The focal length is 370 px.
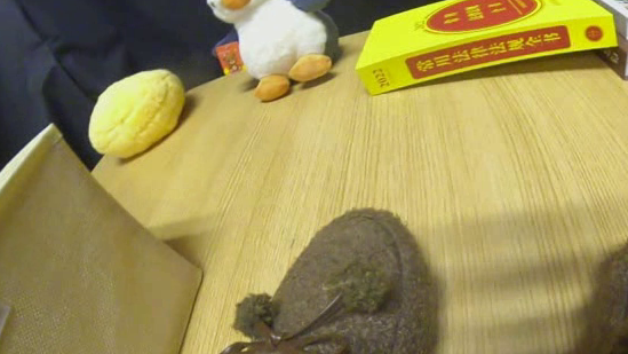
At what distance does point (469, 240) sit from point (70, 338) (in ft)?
0.802

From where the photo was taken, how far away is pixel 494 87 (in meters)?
0.311

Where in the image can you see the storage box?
(63, 343)

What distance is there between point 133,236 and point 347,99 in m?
0.269

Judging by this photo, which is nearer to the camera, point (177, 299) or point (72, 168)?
point (72, 168)

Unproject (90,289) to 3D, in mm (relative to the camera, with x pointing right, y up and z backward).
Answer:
(-134, -66, -183)

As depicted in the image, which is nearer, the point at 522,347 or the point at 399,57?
the point at 522,347

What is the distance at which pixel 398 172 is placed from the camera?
280mm

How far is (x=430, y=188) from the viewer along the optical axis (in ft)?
0.831

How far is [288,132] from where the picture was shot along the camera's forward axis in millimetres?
397

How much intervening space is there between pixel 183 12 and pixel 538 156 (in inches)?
30.08

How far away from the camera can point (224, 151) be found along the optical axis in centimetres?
43.3

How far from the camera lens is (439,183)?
0.832 feet

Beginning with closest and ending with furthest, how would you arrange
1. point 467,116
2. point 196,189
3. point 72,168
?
point 72,168 < point 467,116 < point 196,189

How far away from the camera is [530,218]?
19.9cm

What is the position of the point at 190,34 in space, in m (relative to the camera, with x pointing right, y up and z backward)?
(-0.285, 0.368, -0.757)

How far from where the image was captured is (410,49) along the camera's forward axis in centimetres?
34.0

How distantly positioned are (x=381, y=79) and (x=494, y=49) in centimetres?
11.7
